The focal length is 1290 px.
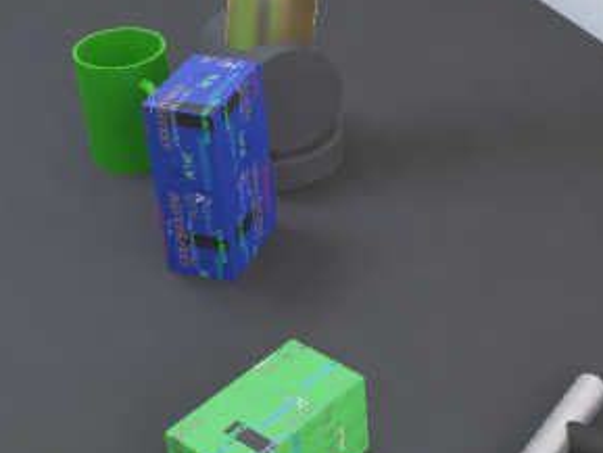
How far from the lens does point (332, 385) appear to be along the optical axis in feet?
2.970

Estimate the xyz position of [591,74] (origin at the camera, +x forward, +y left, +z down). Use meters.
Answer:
(1.394, -0.319, -0.169)

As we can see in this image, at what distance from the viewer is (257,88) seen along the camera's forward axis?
1.109 m

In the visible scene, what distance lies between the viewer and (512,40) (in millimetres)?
1473

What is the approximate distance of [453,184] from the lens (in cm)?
123.1

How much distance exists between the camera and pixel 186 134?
105.7 cm

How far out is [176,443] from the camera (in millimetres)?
879

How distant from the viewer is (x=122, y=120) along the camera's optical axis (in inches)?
49.44

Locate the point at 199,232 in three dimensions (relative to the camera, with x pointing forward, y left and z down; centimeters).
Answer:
(111.2, 8.5, 0.5)

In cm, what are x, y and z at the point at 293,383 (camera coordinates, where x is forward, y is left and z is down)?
(91.1, 0.5, 10.9)

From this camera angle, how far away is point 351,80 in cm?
141.8

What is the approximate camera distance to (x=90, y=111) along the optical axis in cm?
126.6
